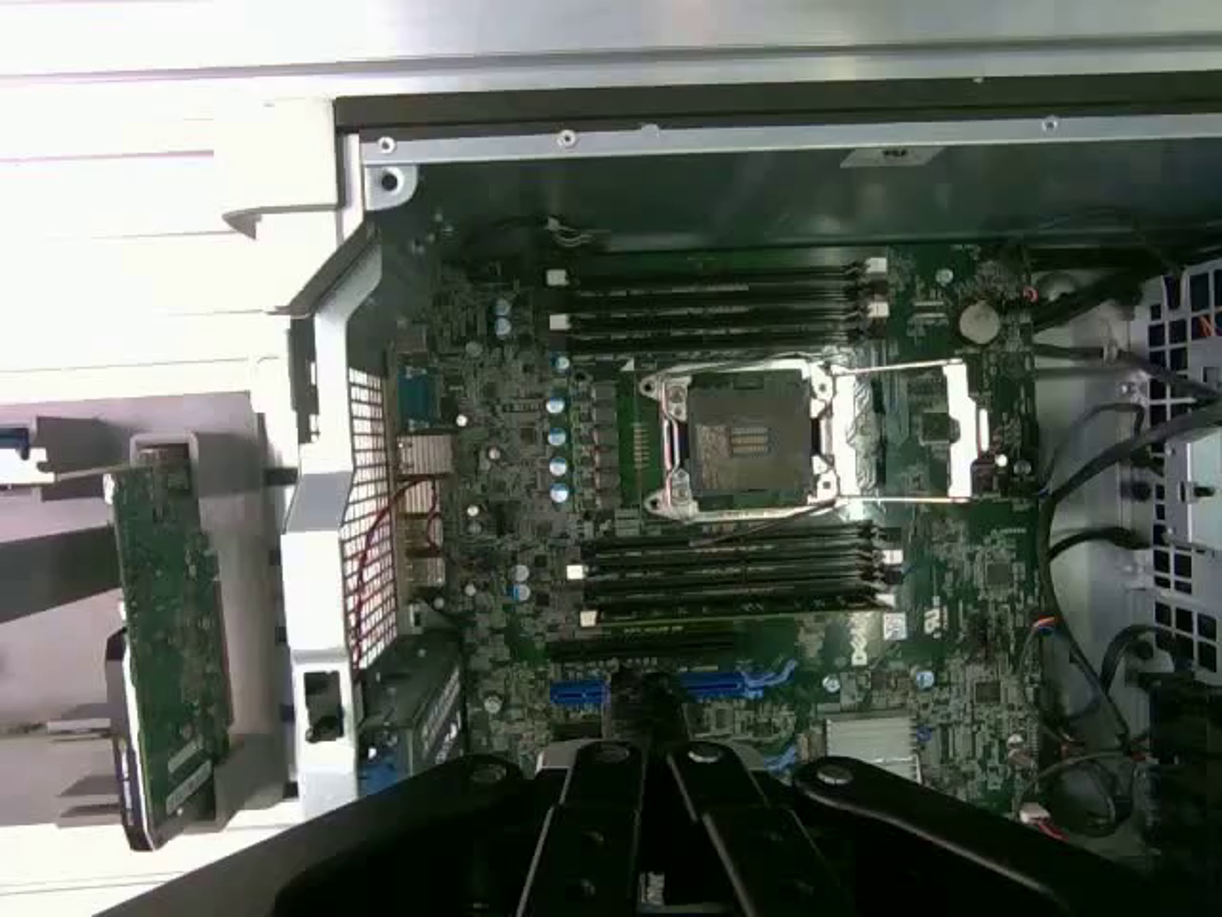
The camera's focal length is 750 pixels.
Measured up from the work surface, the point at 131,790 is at 77mm.
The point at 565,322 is 33mm above the work surface.
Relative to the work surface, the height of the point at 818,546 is 17mm.
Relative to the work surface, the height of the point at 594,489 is 16mm.
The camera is 375mm above the work surface.
